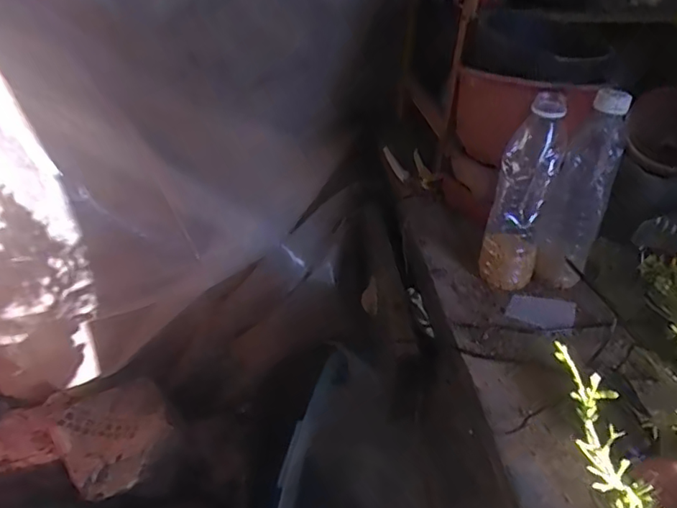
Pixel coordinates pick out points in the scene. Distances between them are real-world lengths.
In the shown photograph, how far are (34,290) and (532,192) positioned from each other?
55.3 centimetres

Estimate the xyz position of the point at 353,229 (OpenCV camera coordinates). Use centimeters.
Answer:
(2.3, -3.8, 82.8)

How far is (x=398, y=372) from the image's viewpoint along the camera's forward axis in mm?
651

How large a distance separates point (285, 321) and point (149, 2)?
18.94 inches

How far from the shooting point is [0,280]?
59.8cm

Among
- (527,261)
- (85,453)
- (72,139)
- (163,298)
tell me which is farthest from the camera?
(85,453)

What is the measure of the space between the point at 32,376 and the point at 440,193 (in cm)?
64.2

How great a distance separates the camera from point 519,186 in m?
0.546

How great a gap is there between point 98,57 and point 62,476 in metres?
0.608

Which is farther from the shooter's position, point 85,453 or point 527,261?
point 85,453

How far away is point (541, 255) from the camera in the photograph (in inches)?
23.43

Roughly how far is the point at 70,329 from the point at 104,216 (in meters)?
0.180

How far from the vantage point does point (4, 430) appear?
0.895 meters

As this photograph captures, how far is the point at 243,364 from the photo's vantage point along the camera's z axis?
93.2 cm

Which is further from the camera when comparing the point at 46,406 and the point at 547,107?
the point at 46,406

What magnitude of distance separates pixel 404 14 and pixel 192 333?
24.48 inches

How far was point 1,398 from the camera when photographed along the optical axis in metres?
0.904

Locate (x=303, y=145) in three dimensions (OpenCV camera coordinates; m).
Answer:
(-0.054, -0.167, 0.839)

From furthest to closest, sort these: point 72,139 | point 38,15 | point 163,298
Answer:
point 163,298 → point 72,139 → point 38,15

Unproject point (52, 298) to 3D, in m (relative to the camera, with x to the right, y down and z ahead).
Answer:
(-0.337, 0.052, 0.639)

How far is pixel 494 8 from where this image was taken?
603mm

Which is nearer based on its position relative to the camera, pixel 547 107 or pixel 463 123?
pixel 547 107

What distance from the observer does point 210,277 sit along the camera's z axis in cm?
74.2
